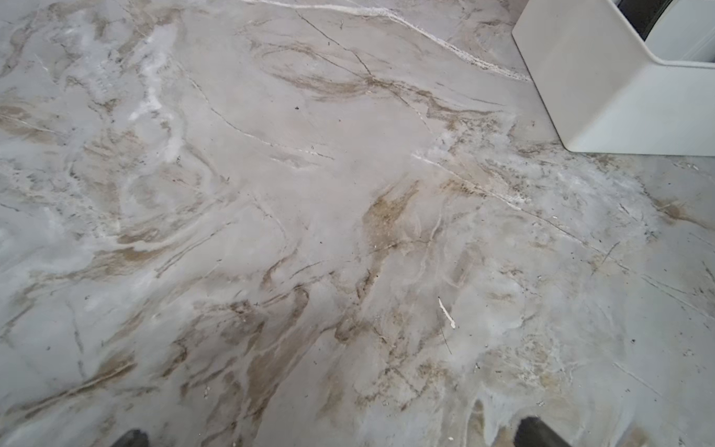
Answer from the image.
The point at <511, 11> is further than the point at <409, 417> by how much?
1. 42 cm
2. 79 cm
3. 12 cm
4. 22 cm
4.
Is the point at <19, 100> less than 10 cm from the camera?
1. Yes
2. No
2.
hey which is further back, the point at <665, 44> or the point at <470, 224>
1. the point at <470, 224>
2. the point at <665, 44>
2.
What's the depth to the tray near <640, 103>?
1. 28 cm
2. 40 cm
1.
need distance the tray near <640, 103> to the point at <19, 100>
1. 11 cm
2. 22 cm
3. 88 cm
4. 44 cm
4.
